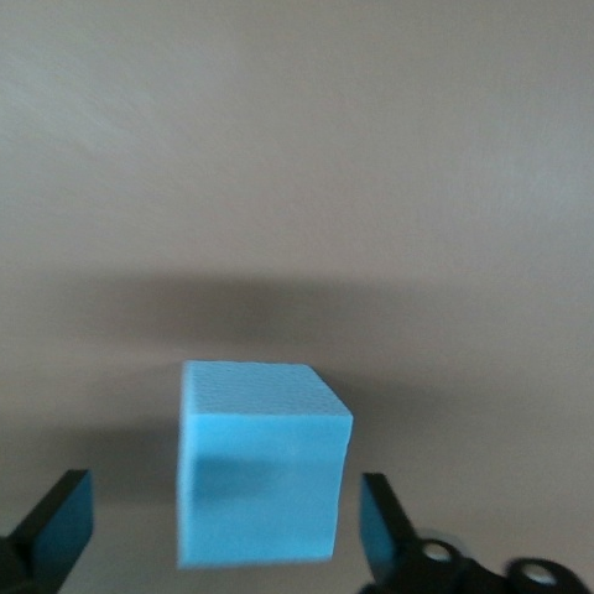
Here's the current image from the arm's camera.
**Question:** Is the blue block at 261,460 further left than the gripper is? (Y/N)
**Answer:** N.

